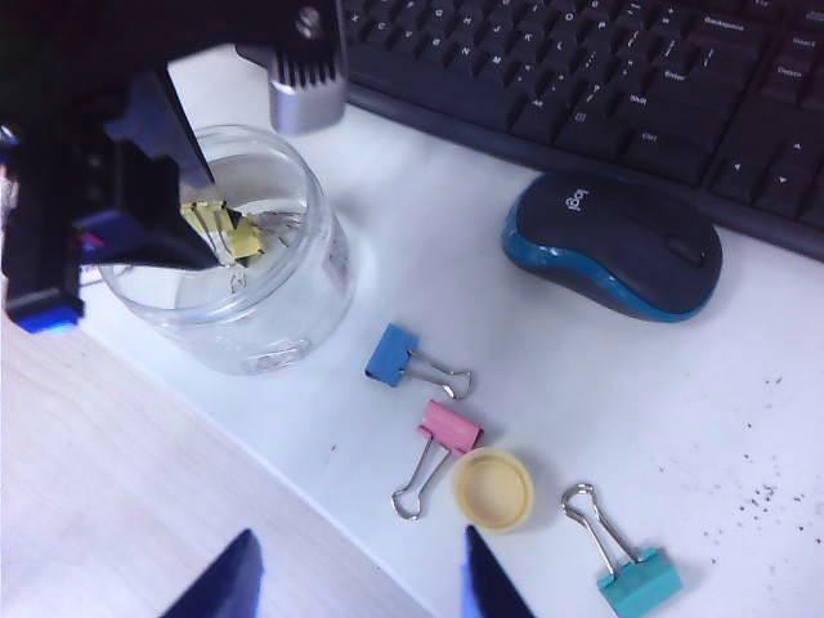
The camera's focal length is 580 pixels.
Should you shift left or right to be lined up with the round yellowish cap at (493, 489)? right
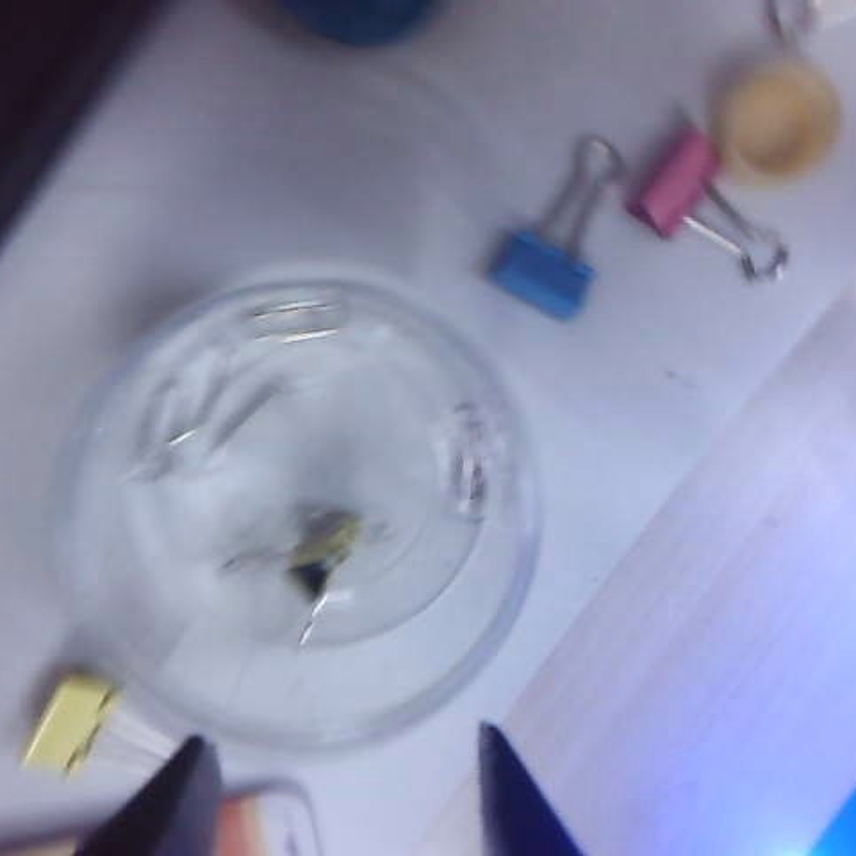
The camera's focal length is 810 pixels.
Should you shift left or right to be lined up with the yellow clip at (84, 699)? left
